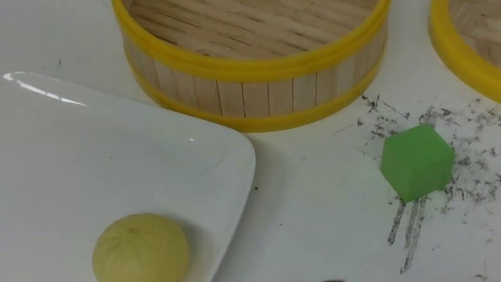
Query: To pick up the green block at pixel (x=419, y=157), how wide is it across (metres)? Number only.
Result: 0.049
